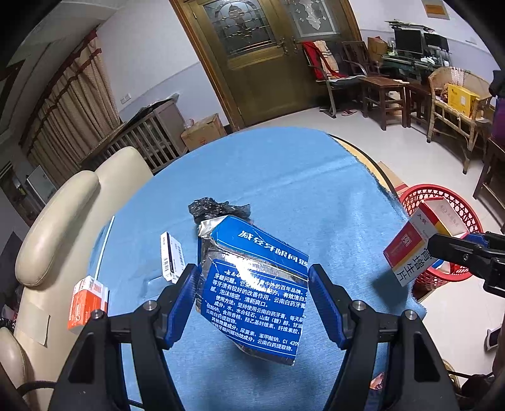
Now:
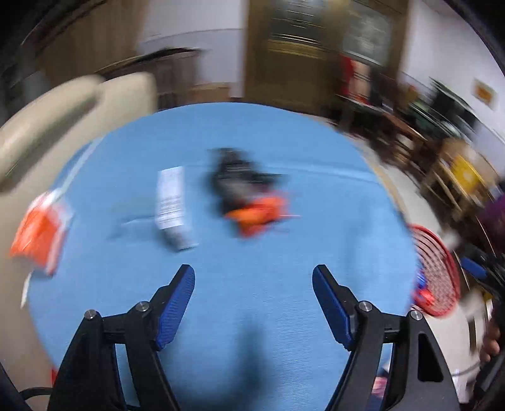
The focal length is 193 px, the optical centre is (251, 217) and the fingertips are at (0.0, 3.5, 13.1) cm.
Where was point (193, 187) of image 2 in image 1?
[188, 240]
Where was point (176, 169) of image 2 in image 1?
[165, 233]
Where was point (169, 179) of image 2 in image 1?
[163, 242]
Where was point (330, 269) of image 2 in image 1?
[324, 268]
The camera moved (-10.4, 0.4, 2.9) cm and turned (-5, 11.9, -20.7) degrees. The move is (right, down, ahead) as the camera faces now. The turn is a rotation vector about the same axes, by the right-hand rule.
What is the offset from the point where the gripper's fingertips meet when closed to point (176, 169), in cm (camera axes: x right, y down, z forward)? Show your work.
In image 1: (165, 233)
Lens distortion: small
Without the rotation = (165, 233) rotated by (5, -11.9, 20.7) degrees = (115, 174)
Shift in x = 115 − 176 = -61 px
Pixels from centre = 115 − 251 = -136 px
Depth = (focal length × move right − pixels from centre × move ahead) ÷ shift = (193 × (-10.4) − (-136) × 2.9) ÷ (-61) = (-2007.2 − (-394.4)) ÷ (-61) = -1612.8 ÷ (-61) = 26.4 cm
Right of the camera ≈ -11.1 cm
Down from the camera ≈ -6.9 cm
Offset = (right, down, depth) − fingertips = (-11.1, -6.9, 26.4) − (0.0, 3.5, 13.1) = (-11.1, -10.4, 13.3) cm
Between the fingers? no
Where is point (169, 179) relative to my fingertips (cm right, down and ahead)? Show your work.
In image 1: (163, 242)
Lens distortion: small
Without the rotation = (163, 242) rotated by (5, -11.9, 20.7) degrees = (109, 183)
Shift in x = 109 − 169 = -60 px
Pixels from centre = 109 − 251 = -142 px
Depth = (focal length × move right − pixels from centre × move ahead) ÷ shift = (193 × (-10.4) − (-142) × 2.9) ÷ (-60) = (-2007.2 − (-411.8)) ÷ (-60) = -1595.4 ÷ (-60) = 26.6 cm
Right of the camera ≈ -12.2 cm
Down from the camera ≈ -5.6 cm
Offset = (right, down, depth) − fingertips = (-12.2, -5.6, 26.6) − (0.0, 3.5, 13.1) = (-12.2, -9.1, 13.5) cm
Between the fingers? no
